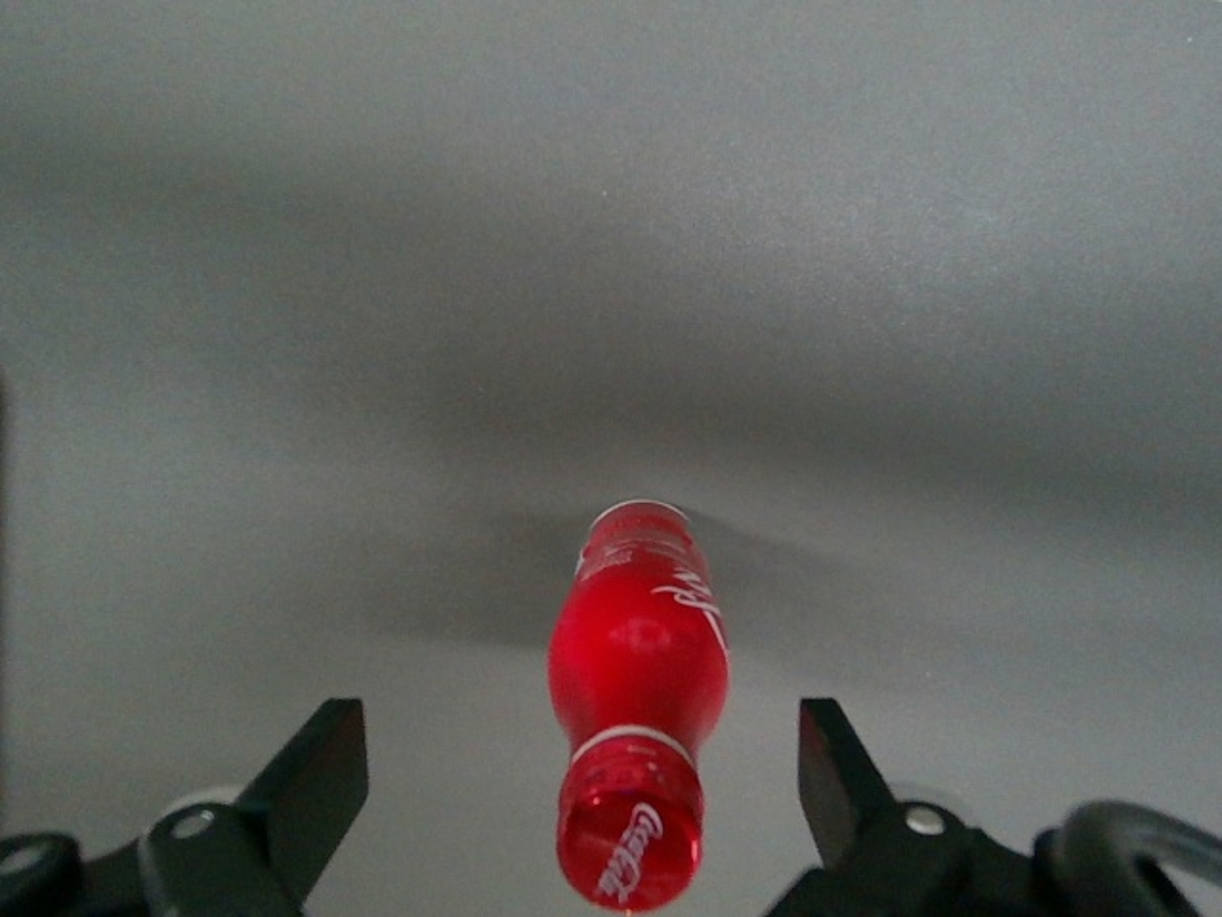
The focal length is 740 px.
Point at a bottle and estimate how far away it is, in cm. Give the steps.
Location: (638, 660)
Opposite edges: (555, 711), (724, 702)
Apparent size = sqrt((724 - 555)^2 + (711 - 702)^2) = 169 px
True size: about 4.1 cm
Distance from the camera = focal length * true size / apparent size = 740 * 4.1 / 169 = 18.0 cm
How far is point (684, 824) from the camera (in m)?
0.132
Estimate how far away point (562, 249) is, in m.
0.290
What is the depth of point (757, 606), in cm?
30.8
